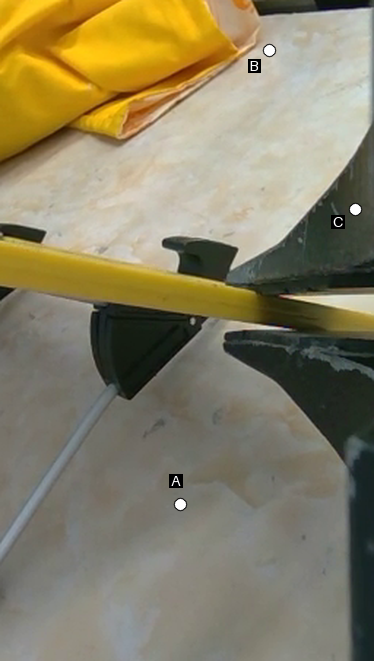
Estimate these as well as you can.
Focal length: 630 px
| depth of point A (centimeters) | 20.7 |
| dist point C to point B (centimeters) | 44.0 |
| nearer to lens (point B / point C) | point C |
